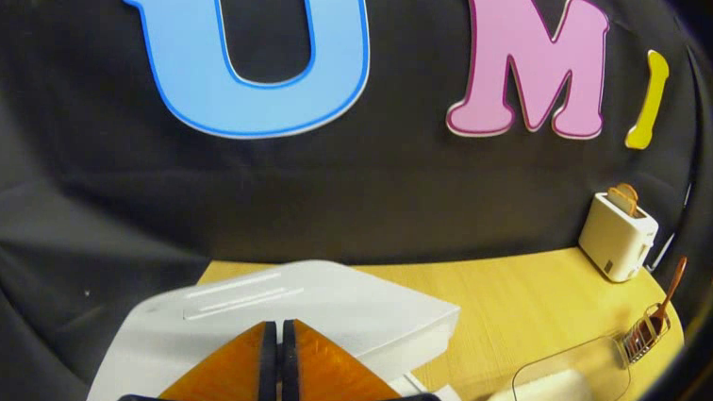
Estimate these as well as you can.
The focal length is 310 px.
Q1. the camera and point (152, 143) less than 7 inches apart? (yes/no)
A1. No

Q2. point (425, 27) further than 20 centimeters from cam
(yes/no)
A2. Yes

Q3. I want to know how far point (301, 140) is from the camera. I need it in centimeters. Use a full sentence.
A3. In camera coordinates, point (301, 140) has a depth of 40.7 centimeters.

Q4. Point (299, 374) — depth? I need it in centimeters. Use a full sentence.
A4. From the lens, point (299, 374) is about 9.5 centimeters away.

